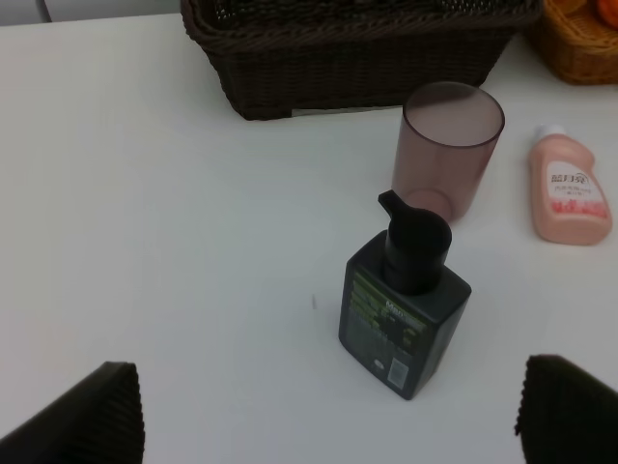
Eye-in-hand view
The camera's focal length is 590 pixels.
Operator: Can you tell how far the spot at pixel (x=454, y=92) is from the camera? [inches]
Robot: about 17.2 in
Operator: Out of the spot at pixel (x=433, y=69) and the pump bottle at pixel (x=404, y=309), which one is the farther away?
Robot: the spot at pixel (x=433, y=69)
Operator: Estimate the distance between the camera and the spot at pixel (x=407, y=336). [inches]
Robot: about 13.2 in
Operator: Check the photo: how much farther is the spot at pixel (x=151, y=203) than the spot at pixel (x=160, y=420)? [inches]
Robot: about 4.6 in
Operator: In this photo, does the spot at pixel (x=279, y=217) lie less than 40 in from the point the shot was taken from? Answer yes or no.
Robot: yes
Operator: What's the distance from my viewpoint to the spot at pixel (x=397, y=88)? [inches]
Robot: about 21.9 in
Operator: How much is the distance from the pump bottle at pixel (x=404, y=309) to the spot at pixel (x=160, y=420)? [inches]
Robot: about 7.2 in
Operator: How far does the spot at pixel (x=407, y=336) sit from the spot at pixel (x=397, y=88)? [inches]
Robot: about 11.6 in
